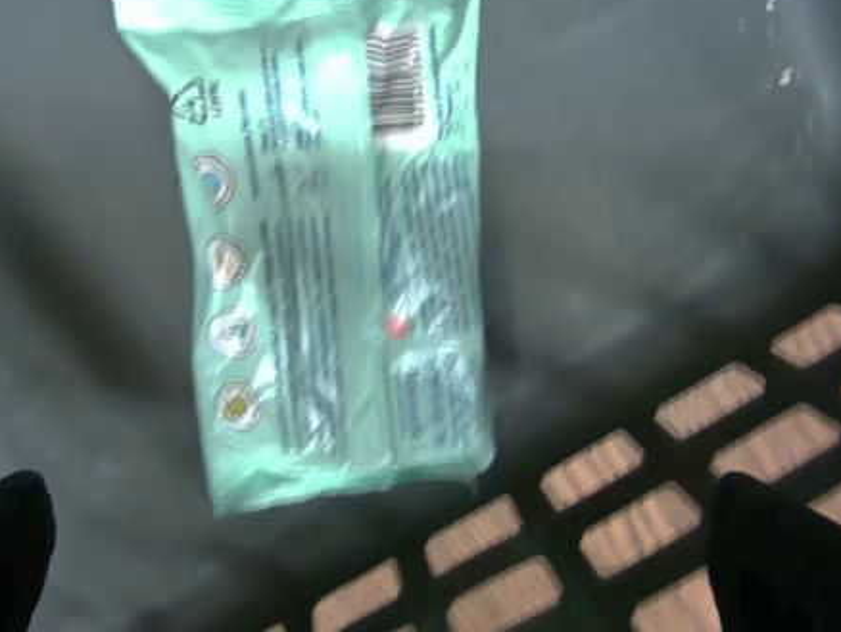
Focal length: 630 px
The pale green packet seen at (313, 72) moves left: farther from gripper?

yes

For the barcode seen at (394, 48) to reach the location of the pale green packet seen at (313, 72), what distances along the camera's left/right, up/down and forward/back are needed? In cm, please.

left 1.8 cm, then down 0.6 cm, then back 0.2 cm

